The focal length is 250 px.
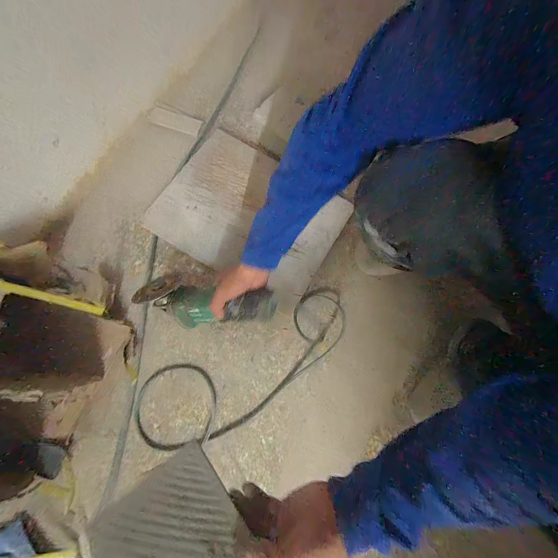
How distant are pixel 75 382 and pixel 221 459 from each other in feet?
1.04

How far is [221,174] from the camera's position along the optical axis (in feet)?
2.05

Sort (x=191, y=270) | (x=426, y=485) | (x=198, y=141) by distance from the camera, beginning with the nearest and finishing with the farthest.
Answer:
(x=426, y=485) → (x=191, y=270) → (x=198, y=141)

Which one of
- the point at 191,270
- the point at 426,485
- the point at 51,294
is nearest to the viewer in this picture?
the point at 426,485

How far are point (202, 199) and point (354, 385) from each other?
553mm

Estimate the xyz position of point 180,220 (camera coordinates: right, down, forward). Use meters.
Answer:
(-0.235, -0.138, 0.589)

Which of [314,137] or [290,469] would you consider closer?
[314,137]

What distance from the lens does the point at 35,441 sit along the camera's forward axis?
0.45 metres

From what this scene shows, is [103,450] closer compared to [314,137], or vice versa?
[314,137]

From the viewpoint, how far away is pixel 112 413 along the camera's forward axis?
0.50 m

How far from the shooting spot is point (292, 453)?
48.1cm

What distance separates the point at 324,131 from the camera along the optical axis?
28.0 cm

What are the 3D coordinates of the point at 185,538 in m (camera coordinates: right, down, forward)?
(-0.087, 0.242, 0.231)

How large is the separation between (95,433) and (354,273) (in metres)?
0.62

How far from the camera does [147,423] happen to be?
1.600 ft

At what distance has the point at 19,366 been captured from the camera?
1.412ft

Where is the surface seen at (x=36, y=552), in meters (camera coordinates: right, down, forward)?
(-0.401, 0.452, 0.410)

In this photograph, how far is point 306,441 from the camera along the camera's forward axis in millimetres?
486

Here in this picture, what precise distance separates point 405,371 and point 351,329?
14.1 cm

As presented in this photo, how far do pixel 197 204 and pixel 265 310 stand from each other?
34.8 cm

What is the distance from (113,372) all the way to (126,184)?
460 millimetres

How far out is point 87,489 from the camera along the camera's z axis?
0.45m

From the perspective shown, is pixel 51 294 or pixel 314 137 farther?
pixel 51 294
